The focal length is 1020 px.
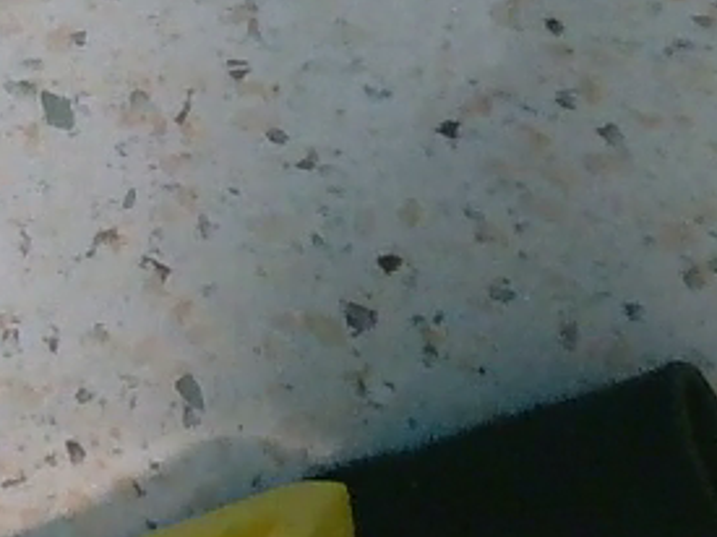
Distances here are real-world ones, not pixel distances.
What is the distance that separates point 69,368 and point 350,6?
0.048 meters

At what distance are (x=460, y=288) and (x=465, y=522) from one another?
0.023m

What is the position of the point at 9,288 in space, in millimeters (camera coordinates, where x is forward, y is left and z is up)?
(113, 35, -2)

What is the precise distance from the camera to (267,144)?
0.102 meters

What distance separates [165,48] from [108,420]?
0.040m

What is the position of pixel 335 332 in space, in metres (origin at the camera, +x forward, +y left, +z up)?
(0.105, 0.002, -0.006)

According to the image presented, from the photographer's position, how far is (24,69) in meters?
0.106

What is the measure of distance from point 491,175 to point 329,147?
0.63 inches

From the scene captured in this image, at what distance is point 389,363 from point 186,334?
0.069 ft

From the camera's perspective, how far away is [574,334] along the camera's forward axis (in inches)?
3.87

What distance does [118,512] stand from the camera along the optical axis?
11.7 centimetres

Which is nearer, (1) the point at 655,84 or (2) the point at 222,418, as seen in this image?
(1) the point at 655,84

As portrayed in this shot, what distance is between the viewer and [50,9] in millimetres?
104

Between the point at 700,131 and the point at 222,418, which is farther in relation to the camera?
the point at 222,418

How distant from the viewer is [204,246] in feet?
0.348

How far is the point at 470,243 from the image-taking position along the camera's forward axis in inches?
3.88

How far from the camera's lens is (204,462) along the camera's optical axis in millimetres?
112

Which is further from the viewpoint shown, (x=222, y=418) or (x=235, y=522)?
(x=222, y=418)

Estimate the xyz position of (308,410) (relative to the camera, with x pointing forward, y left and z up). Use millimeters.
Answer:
(108, 5, -14)

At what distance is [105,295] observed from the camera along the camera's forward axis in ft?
0.362
